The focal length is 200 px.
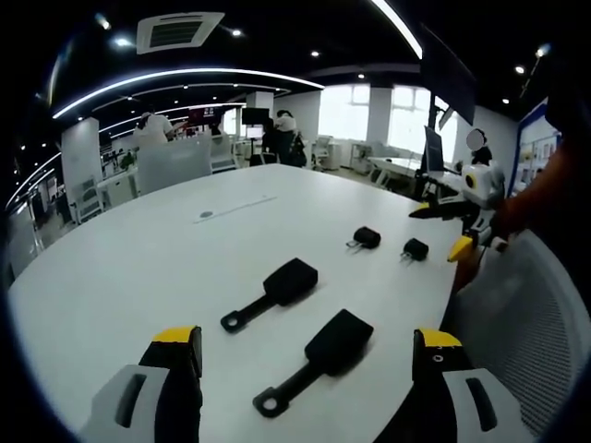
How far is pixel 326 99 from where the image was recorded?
464.8 cm

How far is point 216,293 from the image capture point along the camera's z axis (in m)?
0.272

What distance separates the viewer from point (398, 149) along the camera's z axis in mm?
3834

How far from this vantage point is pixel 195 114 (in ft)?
13.594

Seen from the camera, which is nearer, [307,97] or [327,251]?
[327,251]

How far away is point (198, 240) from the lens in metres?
0.395

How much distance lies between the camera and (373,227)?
0.480m

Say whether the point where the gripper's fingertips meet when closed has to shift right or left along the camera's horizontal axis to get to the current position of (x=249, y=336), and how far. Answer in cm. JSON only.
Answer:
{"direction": "left", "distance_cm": 7.2}

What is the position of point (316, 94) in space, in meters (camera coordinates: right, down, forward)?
(0.355, -4.187, 4.747)

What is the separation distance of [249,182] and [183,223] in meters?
0.409

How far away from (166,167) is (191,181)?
21.5 cm

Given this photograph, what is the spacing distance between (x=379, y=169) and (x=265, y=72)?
4281 millimetres

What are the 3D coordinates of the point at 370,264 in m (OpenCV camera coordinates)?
(0.125, 0.057, 0.351)

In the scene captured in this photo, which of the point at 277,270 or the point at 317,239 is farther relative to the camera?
the point at 317,239

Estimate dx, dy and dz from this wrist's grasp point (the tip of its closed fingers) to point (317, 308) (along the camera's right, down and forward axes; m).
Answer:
(0.015, 0.046, 0.146)

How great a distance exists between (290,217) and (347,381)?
0.409 meters

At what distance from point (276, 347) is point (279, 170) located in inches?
37.74

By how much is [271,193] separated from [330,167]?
4397mm

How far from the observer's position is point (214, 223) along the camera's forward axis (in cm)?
46.5

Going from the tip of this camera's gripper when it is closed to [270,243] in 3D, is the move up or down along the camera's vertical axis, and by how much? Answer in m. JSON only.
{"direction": "up", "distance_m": 0.040}

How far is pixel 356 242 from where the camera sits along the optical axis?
0.415 m

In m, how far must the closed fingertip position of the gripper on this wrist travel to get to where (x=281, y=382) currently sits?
0.117

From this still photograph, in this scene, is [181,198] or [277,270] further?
[181,198]

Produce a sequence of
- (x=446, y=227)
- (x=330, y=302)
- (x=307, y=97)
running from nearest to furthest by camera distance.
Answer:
(x=330, y=302)
(x=446, y=227)
(x=307, y=97)

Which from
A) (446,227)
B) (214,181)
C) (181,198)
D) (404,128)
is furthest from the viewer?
(404,128)

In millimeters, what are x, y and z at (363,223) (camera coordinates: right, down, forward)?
(155, -28, 497)

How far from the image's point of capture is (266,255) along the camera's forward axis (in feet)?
1.197
